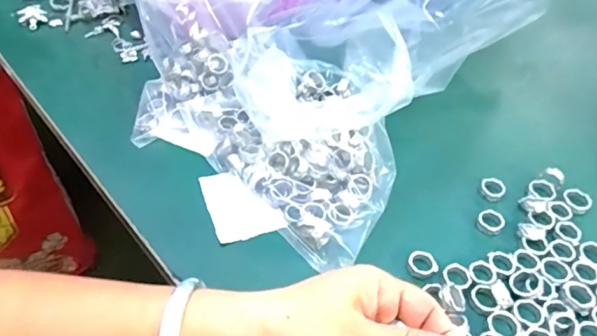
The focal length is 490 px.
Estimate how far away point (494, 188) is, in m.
0.43
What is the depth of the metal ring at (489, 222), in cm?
40.7
